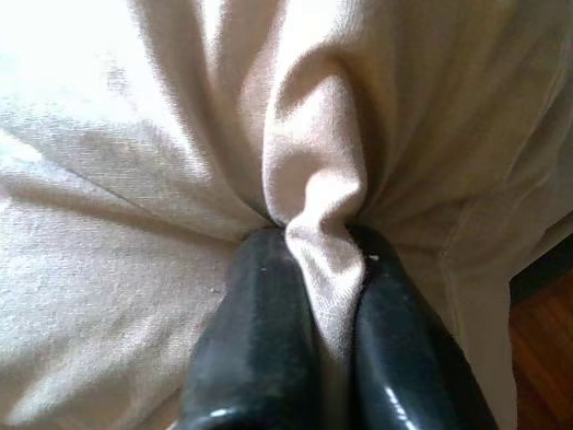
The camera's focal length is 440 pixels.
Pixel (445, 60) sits 7.6 cm from the camera.
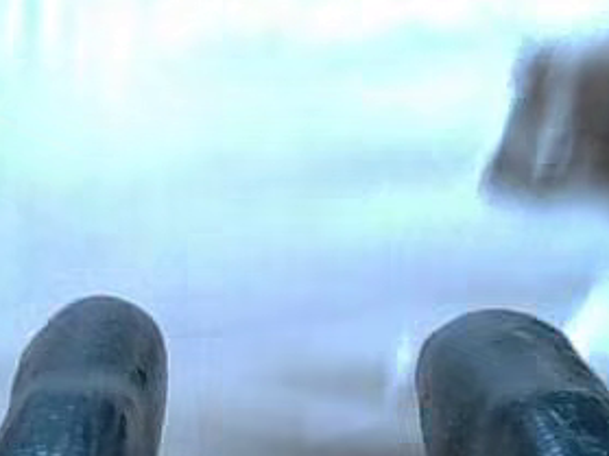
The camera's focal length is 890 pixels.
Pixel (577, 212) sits 38.8 cm from the camera.
